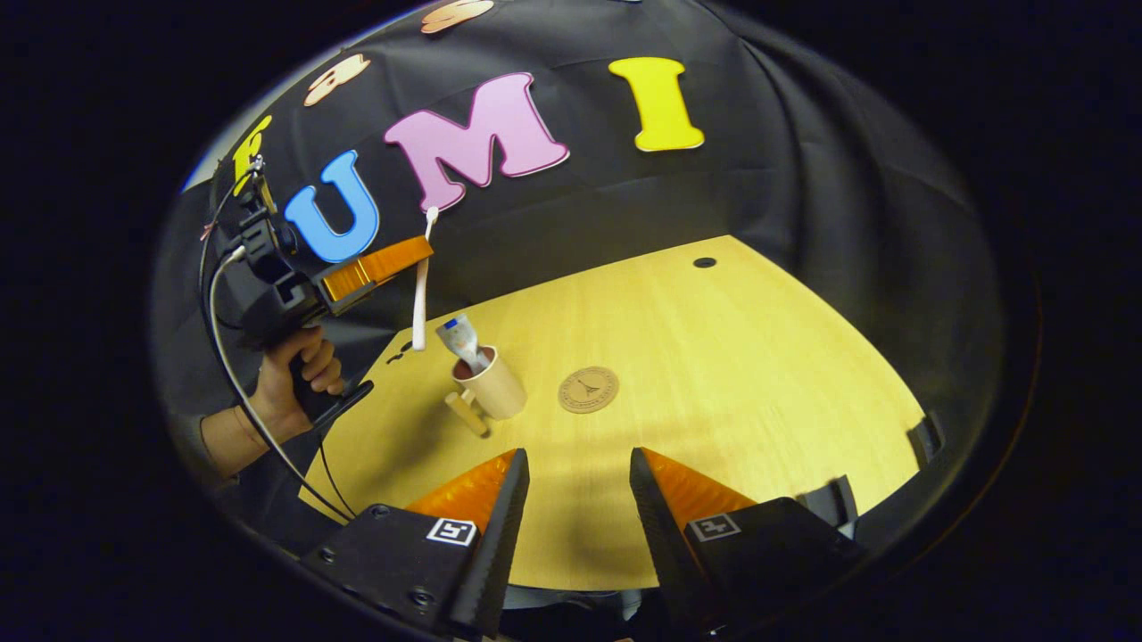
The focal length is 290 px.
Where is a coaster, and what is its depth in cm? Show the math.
Location: (589, 389)
Edge pixels: (559, 397), (618, 382)
Apparent size = √((618 - 559)² + (397 - 382)²) = 61 px
Actual size ≈ 8.6 cm
Distance from the camera = focal length × actual size / apparent size = 290 × 8.6 / 61 = 40.9 cm
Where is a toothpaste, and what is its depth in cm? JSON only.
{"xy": [458, 333], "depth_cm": 35.2}
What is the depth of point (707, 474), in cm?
22.4
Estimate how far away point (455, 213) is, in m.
0.59
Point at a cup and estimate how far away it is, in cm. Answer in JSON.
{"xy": [493, 386], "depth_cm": 35.3}
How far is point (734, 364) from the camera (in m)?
0.33
